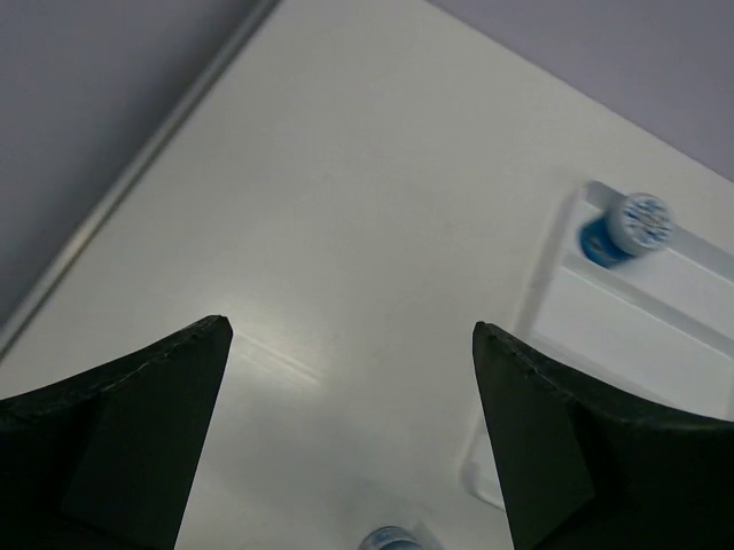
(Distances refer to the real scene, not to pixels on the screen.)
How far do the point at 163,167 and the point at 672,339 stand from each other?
58.3cm

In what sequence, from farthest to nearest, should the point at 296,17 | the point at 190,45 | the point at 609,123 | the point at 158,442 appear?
the point at 609,123, the point at 296,17, the point at 190,45, the point at 158,442

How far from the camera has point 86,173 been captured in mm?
424

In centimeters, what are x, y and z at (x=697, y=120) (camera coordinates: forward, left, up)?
(53.8, -40.0, 19.1)

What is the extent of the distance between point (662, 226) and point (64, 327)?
0.59m

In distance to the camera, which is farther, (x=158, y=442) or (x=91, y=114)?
(x=91, y=114)

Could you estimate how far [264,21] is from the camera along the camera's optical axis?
520mm

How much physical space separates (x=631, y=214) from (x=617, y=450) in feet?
1.52

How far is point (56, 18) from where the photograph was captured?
0.34m

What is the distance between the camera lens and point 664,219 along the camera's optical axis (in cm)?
45.9

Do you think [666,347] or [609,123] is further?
[609,123]

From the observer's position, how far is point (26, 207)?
1.257ft

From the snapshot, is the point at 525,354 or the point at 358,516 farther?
the point at 358,516

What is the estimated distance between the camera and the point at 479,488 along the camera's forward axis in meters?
0.43

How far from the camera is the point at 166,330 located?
1.370 feet

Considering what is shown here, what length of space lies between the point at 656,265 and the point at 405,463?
374 mm

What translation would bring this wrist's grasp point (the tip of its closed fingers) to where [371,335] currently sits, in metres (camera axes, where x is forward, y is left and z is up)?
(0.300, -0.010, -0.039)

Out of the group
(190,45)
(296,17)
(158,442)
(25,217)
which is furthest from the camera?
(296,17)

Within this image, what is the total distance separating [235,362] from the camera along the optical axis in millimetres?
421

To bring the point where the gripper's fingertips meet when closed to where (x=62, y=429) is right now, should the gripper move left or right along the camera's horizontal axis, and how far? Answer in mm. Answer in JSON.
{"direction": "left", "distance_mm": 42}

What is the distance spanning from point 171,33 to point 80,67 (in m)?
0.11

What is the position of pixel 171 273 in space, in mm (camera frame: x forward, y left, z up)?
(430, 188, 6)

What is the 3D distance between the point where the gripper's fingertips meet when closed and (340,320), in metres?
0.30

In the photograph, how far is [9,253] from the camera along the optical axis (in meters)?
0.39

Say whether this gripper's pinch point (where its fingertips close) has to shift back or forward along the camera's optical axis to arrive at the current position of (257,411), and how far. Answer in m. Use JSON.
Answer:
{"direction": "forward", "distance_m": 0.265}

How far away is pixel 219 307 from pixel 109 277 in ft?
0.34

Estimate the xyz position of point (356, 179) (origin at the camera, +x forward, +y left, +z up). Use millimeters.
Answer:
(487, 12, 108)
